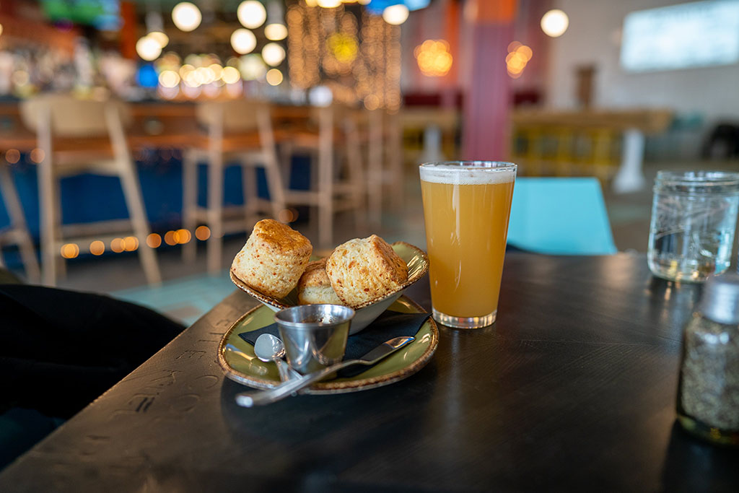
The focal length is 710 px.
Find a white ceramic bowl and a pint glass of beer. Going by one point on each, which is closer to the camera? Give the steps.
White ceramic bowl: at (365, 308), depth ≈ 60.2 cm
Pint glass of beer: at (465, 237), depth ≈ 66.7 cm
Depths: 60.2 < 66.7
Answer: white ceramic bowl
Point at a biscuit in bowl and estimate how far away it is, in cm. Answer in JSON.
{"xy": [365, 271], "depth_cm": 61.9}
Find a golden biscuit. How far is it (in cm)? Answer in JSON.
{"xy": [273, 258], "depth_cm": 63.2}
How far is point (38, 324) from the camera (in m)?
0.787
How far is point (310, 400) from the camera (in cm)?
54.6
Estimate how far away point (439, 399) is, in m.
0.547
